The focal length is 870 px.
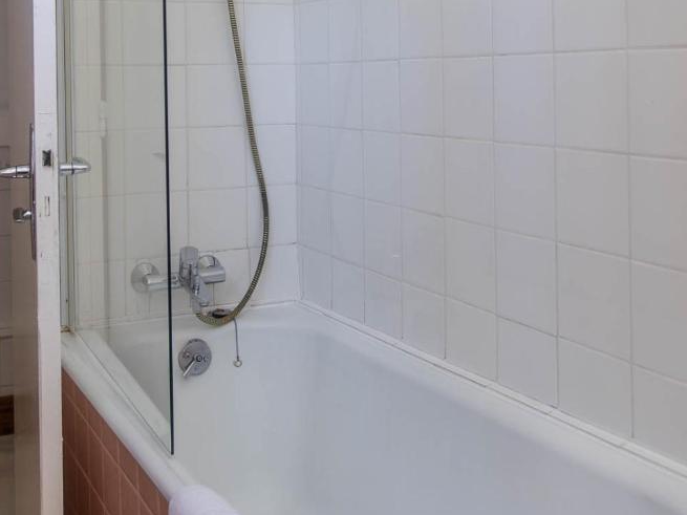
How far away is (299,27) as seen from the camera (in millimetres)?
2206

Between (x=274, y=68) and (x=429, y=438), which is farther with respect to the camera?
(x=274, y=68)

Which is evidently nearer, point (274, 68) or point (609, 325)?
point (609, 325)

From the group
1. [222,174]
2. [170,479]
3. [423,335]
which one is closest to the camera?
[170,479]

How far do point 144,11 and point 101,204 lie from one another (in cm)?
42

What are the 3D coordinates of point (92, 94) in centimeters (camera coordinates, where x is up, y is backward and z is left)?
(31, -160, 47)

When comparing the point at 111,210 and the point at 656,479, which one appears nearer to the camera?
the point at 656,479

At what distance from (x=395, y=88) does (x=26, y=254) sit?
82cm

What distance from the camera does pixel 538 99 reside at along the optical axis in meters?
1.47

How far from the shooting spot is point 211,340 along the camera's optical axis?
6.75ft

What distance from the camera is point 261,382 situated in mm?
2090

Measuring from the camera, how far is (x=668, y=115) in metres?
1.25

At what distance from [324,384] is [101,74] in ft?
2.91

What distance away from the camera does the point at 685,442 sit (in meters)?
1.28

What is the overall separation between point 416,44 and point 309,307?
769 mm

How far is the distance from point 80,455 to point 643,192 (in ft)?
3.86

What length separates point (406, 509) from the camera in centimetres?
171

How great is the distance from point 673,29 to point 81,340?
1.29 m

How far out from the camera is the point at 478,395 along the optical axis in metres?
1.60

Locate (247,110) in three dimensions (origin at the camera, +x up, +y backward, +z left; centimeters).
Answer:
(36, -214, 24)

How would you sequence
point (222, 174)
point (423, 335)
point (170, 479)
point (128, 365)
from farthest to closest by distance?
point (222, 174), point (423, 335), point (128, 365), point (170, 479)

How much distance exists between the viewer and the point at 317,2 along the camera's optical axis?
2.12 metres

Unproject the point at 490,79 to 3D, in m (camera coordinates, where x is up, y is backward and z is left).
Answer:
(0.32, -1.57, -0.26)
